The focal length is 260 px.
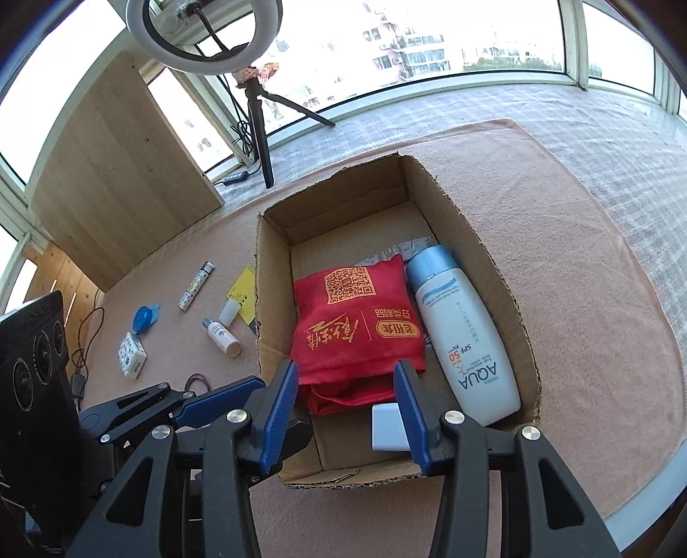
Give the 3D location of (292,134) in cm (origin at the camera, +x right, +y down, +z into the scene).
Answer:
(-10.9, -34.4, 47.0)

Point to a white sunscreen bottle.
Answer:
[464,344]

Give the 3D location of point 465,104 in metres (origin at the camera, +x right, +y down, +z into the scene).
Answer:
(0.226, -0.364, 0.359)

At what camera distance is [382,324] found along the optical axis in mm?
182

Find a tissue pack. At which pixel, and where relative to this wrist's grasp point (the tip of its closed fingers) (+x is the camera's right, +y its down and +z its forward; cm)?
(132, 356), offset (-33.8, 5.6, 18.3)

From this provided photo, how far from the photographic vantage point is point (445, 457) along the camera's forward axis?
0.202 ft

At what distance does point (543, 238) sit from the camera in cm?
20.5

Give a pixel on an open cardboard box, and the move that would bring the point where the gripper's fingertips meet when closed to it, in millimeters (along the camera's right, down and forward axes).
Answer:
(344,202), offset (-2, -140, 144)

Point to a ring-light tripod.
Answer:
[258, 129]

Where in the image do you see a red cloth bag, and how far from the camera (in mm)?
(357,326), 181 mm

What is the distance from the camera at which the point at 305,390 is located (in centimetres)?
18.6

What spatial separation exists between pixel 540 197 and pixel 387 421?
0.930 feet

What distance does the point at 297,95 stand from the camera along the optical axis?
42.7 centimetres

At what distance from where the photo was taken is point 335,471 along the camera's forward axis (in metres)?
0.17

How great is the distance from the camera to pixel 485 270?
0.535 ft

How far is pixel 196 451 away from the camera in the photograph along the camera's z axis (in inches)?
2.42

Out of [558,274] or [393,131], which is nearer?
[558,274]

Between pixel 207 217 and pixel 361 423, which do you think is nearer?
pixel 361 423

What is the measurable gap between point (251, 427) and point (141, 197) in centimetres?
55.8

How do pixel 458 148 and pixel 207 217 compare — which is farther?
pixel 207 217

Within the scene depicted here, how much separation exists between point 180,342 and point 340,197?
0.29 m

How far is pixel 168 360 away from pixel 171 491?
1.117 feet

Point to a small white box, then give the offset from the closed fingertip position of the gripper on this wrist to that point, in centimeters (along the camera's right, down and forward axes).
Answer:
[387, 425], offset (2.7, 4.8, 3.2)
